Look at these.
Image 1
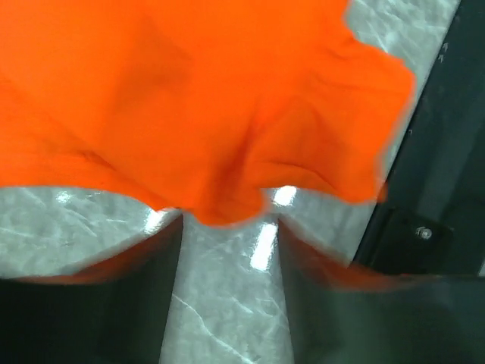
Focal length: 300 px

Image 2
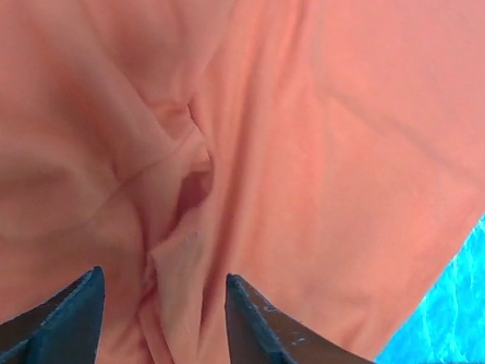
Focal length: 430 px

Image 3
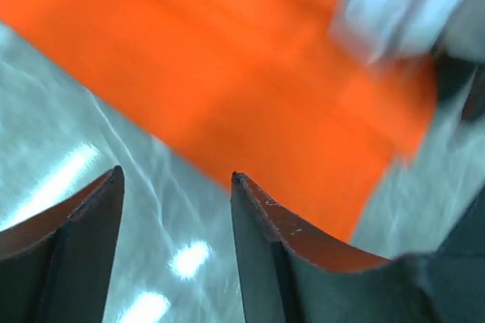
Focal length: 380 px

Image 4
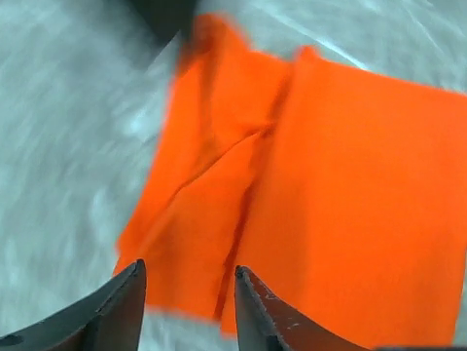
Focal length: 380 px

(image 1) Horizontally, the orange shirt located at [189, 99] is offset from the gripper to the left.
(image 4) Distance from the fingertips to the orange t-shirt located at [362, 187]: 172 mm.
